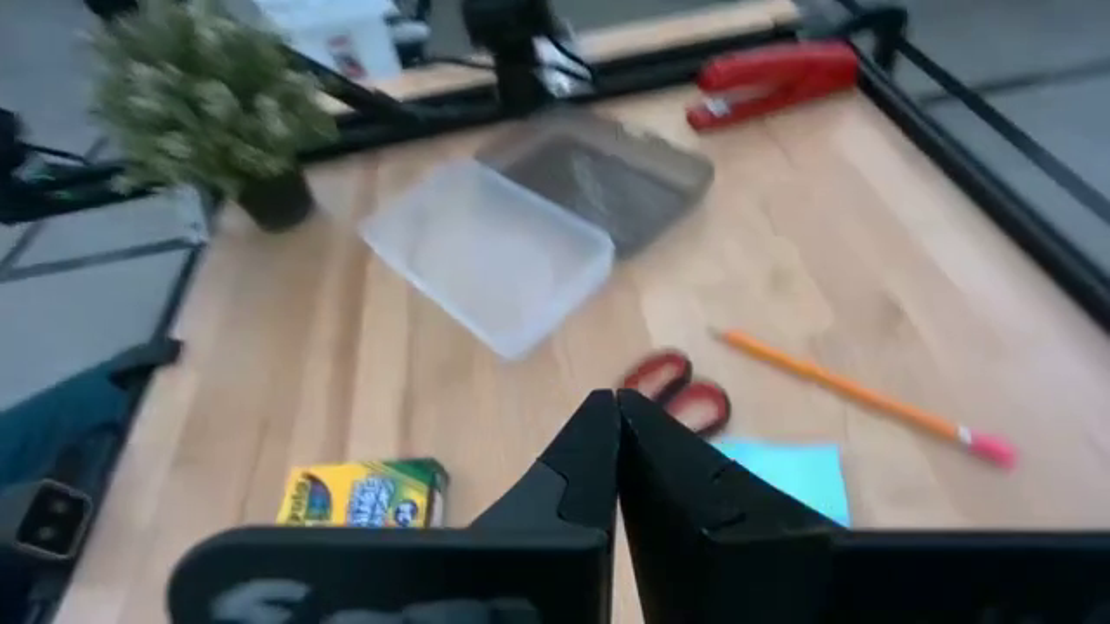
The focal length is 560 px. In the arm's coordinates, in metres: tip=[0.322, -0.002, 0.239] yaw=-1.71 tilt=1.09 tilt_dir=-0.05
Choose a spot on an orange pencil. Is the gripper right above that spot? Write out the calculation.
Orange pencil: pixel (984, 444)
Where the gripper would land: below the image
Gap right in the image: about 0.211 m
Gap up in the image: about 0.106 m
Image right, in the arm's axes = (cos(yaw), sin(yaw)) = (cos(-1.71), sin(-1.71)) = (-0.139, -0.990)
Image up, in the arm's axes = (-sin(yaw), cos(yaw)) = (0.990, -0.139)
Move = gap right * image right + gap up * image up = 0.211 * (-0.139, -0.990) + 0.106 * (0.990, -0.139) = (0.076, -0.224) m
Goal = tip + move = (0.322, -0.002) + (0.076, -0.224) = (0.398, -0.226) m
Length of the move = sqrt(0.076^2 + (-0.224)^2) = 0.237 m
Lined up (within 0.02 m)? 0.237 >= 0.02, so no
